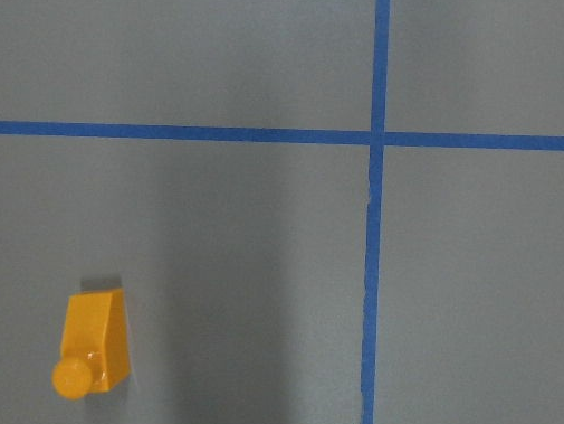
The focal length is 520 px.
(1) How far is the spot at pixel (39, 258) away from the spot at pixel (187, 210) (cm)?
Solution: 11.7 cm
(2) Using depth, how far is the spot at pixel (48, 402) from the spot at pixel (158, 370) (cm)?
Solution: 8.7 cm
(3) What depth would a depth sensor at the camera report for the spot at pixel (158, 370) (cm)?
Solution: 38.7 cm
